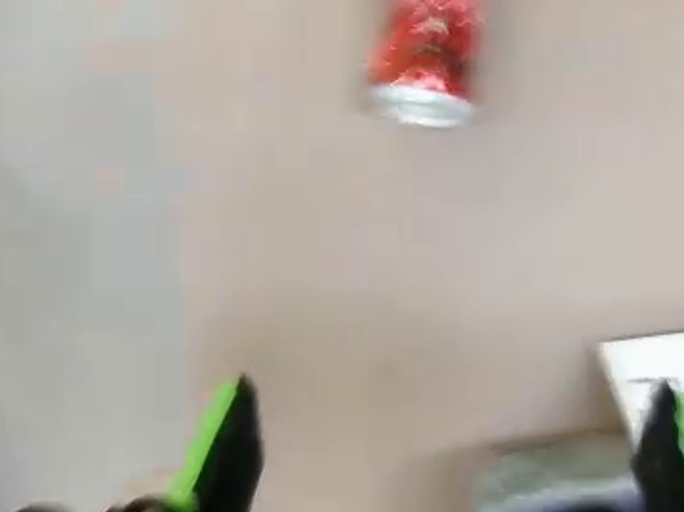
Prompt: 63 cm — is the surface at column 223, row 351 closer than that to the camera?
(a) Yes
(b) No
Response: a

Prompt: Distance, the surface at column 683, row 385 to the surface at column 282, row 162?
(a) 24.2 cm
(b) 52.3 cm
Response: a

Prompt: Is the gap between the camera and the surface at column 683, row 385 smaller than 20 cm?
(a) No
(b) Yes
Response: a

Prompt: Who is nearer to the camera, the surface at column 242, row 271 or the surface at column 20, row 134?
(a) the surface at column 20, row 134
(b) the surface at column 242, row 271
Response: b

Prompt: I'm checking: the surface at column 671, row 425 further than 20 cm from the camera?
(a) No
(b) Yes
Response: a

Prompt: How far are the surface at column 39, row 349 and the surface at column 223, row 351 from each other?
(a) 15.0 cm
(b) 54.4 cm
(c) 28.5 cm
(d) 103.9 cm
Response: d

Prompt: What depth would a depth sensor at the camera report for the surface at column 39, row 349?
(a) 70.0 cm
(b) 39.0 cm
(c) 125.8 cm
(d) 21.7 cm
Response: c

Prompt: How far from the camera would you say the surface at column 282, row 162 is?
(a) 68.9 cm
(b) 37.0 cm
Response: b

